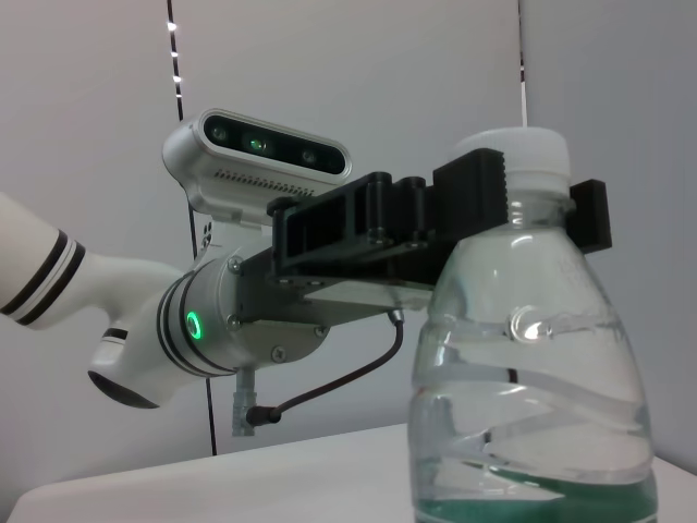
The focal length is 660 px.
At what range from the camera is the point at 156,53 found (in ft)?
2.28

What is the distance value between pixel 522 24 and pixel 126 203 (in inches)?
19.75

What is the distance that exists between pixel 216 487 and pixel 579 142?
51.4 centimetres

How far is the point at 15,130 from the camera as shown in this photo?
66.8cm

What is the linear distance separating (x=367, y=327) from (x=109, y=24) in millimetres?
427

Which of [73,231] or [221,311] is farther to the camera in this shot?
[73,231]

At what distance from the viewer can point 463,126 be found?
2.574ft

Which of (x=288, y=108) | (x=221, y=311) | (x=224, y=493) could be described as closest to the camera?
(x=221, y=311)

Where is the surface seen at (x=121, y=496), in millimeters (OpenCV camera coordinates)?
(-222, 221, 632)

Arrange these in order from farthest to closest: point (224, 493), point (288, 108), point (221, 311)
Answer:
point (288, 108) → point (224, 493) → point (221, 311)

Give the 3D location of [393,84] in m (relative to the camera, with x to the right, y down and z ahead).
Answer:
(0.044, -0.206, 0.761)

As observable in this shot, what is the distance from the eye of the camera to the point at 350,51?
2.452 feet

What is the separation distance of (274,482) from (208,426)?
0.422 feet

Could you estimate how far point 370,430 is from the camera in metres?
0.76

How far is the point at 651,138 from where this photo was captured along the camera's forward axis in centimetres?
60.8

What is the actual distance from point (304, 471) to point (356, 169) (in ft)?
1.10

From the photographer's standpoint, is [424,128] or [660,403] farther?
[424,128]

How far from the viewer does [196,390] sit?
72.2cm

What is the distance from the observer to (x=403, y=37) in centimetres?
76.1

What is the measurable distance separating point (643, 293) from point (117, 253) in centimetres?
53.5

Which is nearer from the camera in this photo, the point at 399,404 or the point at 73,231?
the point at 73,231

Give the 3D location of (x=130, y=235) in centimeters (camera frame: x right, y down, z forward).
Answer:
(-23.9, -2.9, 70.2)

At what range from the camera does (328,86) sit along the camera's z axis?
74.4 centimetres
